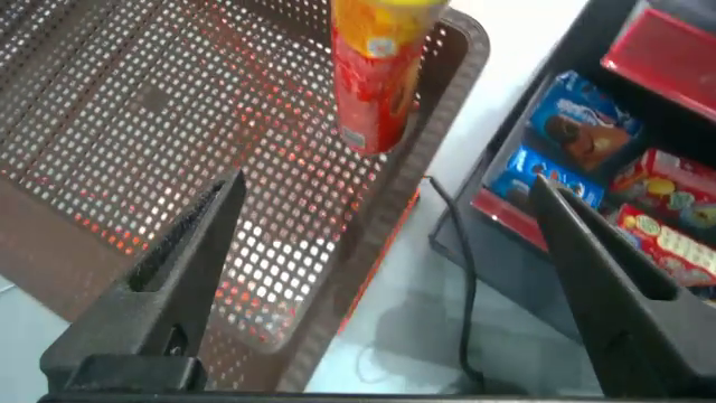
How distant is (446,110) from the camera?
10.54 inches

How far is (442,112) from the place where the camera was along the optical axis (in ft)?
0.881
